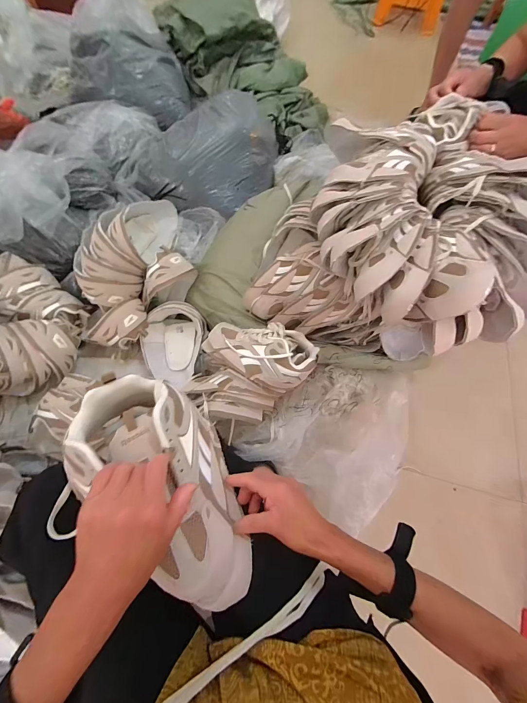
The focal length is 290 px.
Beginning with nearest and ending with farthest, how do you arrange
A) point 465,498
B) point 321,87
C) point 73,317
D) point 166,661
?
point 166,661 → point 465,498 → point 73,317 → point 321,87

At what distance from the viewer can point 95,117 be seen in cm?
97.7

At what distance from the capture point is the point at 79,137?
0.944 m

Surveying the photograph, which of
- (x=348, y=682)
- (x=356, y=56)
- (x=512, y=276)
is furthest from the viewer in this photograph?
(x=356, y=56)

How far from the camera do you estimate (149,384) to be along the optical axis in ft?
1.178

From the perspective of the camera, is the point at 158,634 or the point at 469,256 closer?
the point at 158,634

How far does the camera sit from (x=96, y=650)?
0.221 meters

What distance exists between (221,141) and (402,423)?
1.055 meters

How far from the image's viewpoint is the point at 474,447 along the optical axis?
952mm

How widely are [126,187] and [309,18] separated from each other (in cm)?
192.9

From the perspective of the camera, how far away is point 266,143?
109.5 cm

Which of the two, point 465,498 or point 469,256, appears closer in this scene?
point 469,256

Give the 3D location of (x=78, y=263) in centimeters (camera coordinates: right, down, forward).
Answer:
(-46.5, -22.0, 73.5)

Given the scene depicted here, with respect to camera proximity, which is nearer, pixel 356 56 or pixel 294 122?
pixel 294 122

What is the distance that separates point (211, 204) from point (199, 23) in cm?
90.7

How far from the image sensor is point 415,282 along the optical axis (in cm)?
44.4

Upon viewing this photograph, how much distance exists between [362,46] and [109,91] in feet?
5.064

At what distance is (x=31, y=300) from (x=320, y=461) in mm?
811

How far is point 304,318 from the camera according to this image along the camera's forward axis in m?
0.680

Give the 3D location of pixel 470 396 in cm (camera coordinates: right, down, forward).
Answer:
(68.6, 14.9, 96.9)

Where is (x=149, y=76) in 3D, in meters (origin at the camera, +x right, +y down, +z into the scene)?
(-0.446, -1.078, 1.147)

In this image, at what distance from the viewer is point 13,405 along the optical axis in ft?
2.451

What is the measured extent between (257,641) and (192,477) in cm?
19.4
